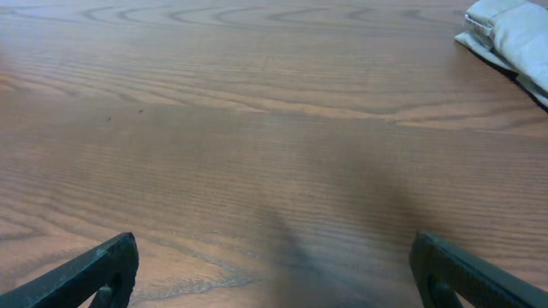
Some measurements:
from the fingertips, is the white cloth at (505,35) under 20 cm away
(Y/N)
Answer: N
